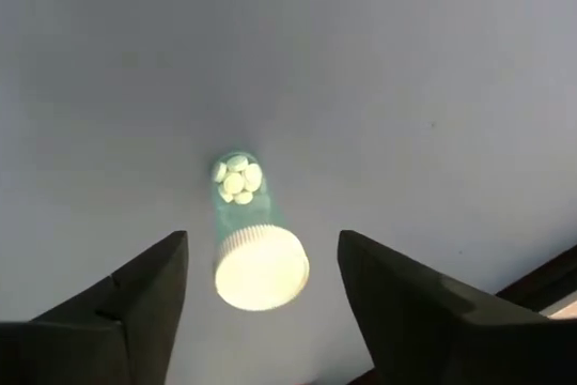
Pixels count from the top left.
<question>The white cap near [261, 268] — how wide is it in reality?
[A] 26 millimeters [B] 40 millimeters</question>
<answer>A</answer>
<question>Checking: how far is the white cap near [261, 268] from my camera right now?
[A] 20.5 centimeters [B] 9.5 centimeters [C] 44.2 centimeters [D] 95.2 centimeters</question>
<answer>B</answer>
